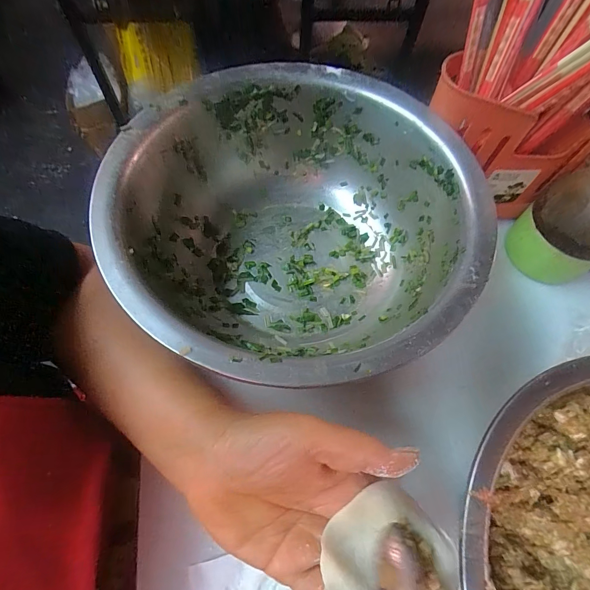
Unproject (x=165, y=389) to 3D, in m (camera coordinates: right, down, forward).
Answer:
(-0.084, 0.061, 0.215)

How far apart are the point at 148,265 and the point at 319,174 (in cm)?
20.5

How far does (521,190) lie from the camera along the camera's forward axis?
333 mm

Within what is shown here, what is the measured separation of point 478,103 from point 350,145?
11.5 cm

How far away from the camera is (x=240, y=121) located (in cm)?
32.9

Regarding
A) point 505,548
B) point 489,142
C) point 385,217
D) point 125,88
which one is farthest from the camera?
point 125,88

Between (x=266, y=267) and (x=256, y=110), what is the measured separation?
0.14m

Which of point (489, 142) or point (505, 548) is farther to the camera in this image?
point (489, 142)

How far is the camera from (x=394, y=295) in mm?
314

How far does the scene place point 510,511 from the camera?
0.701ft

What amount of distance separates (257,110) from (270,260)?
0.14 meters

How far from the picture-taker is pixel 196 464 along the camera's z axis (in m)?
0.18

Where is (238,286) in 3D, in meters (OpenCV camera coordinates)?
(-0.056, -0.007, 0.332)

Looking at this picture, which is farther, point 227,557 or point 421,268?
point 421,268

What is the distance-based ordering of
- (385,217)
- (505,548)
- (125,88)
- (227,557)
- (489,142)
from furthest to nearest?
(125,88)
(385,217)
(489,142)
(227,557)
(505,548)

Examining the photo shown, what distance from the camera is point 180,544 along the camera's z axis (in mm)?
238

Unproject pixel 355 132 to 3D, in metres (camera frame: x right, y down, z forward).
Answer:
(0.057, -0.154, 0.333)

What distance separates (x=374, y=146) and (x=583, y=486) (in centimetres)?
31.1

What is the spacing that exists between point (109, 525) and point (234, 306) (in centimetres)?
20.6

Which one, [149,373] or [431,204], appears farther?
[431,204]

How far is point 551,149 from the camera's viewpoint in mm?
297

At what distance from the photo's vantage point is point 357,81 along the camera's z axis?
0.32m

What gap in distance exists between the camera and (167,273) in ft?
0.95
